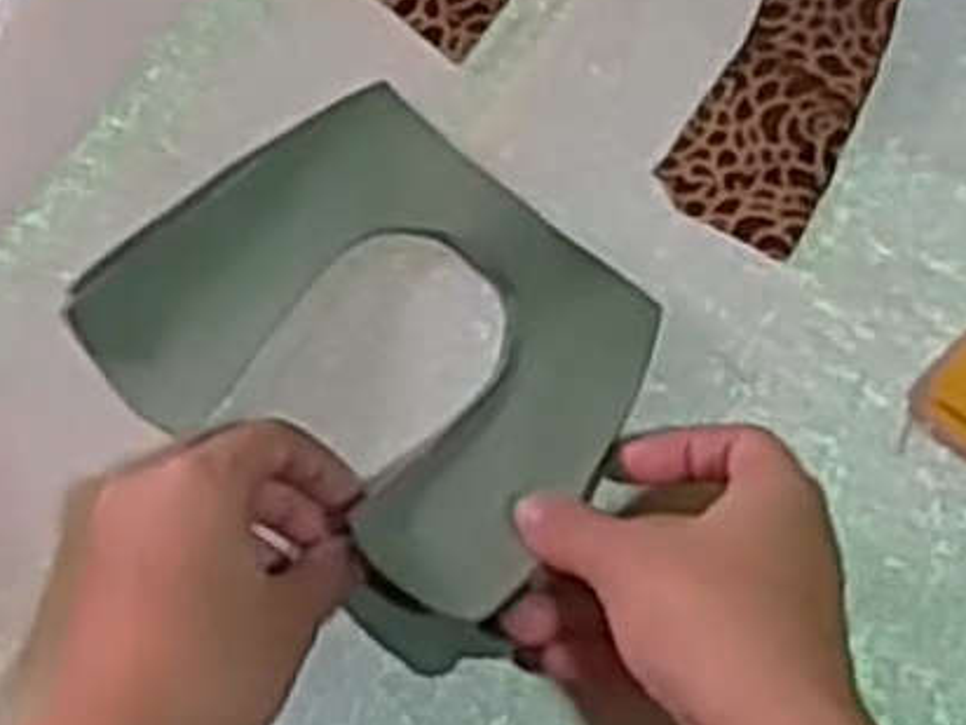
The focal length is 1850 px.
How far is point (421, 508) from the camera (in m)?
0.529
